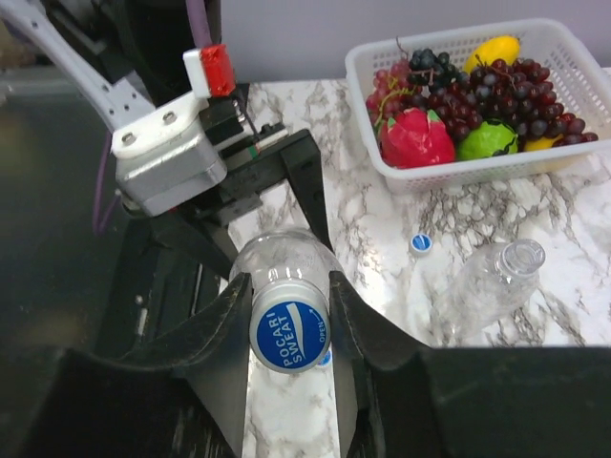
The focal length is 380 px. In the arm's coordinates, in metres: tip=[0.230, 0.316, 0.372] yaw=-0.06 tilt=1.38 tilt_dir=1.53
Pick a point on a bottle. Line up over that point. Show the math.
Bottle: pixel (289, 264)
Going straight down, the gripper lands at: (292, 280)
Error right in the picture ~ -0.001 m
Error up in the picture ~ 0.005 m
Picture right, in the arm's axes = (cos(yaw), sin(yaw)) = (cos(-0.06), sin(-0.06)) = (0.998, -0.060)
Picture up, in the arm's axes = (-sin(yaw), cos(yaw)) = (0.060, 0.998)
Move = error right * picture right + error up * picture up = -0.001 * (0.998, -0.060) + 0.005 * (0.060, 0.998) = (-0.001, 0.005) m
New position = tip + move = (0.230, 0.316) + (-0.001, 0.005) = (0.229, 0.321) m
Length of the move = sqrt((-0.001)**2 + 0.005**2) = 0.005 m
Lined up already (within 0.02 m)? 0.005 < 0.02, so yes
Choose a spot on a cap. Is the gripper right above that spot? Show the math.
Cap: pixel (289, 322)
Going straight down, the gripper lands at: (292, 280)
Error right in the picture ~ 0.000 m
Error up in the picture ~ -0.021 m
Picture right, in the arm's axes = (cos(yaw), sin(yaw)) = (cos(-0.06), sin(-0.06)) = (0.998, -0.060)
Picture up, in the arm's axes = (-sin(yaw), cos(yaw)) = (0.060, 0.998)
Move = error right * picture right + error up * picture up = 0.000 * (0.998, -0.060) + (-0.021) * (0.060, 0.998) = (-0.001, -0.021) m
New position = tip + move = (0.230, 0.316) + (-0.001, -0.021) = (0.229, 0.295) m
Length of the move = sqrt((-0.001)**2 + (-0.021)**2) = 0.021 m
Lined up (within 0.02 m)? 0.021 >= 0.02, so no
